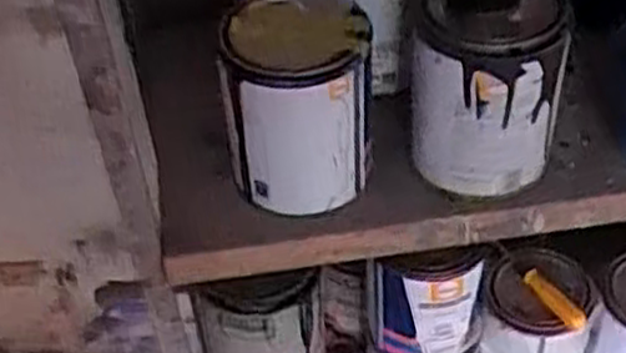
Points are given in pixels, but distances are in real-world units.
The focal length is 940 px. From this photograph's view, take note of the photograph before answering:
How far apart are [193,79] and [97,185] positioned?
0.234m

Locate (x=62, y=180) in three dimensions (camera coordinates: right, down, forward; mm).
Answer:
(-279, 4, 1051)

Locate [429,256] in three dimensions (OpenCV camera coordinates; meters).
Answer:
(0.094, 0.064, 0.753)

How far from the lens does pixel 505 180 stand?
0.715 m

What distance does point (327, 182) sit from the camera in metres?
0.702

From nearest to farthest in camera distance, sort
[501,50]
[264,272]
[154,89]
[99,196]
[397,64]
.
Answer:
[501,50] < [264,272] < [397,64] < [154,89] < [99,196]

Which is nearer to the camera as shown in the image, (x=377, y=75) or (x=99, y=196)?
(x=377, y=75)

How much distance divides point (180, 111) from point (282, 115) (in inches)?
9.17

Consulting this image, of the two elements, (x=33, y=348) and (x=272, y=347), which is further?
(x=33, y=348)

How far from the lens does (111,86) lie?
578 millimetres

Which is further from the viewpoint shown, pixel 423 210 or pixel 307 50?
pixel 423 210

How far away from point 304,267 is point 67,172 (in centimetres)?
40.5

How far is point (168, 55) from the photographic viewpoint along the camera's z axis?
2.855 feet

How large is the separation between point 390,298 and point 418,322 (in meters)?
0.040

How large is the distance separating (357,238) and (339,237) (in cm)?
1.4

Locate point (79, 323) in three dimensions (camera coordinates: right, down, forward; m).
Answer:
(-0.327, 0.206, 1.301)

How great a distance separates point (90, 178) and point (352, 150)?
44.2cm

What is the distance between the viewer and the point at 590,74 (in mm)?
790

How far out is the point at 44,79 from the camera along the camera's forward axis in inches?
34.70

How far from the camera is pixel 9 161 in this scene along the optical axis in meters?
1.028

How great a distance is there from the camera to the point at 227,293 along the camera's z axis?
755mm

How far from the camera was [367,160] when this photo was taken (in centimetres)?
74.4

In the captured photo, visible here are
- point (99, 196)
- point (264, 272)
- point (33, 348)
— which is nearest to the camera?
point (264, 272)
